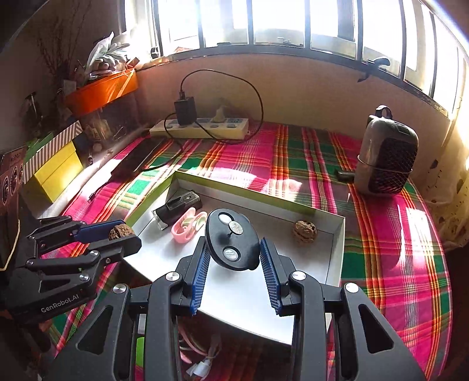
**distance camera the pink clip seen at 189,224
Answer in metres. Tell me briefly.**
From the lens, the pink clip seen at 189,224 is about 0.209 metres away.

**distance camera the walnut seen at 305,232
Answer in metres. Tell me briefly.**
From the lens, the walnut seen at 305,232 is about 0.183 metres away.

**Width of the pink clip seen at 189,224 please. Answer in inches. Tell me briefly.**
The pink clip seen at 189,224 has a width of 1.1 inches.

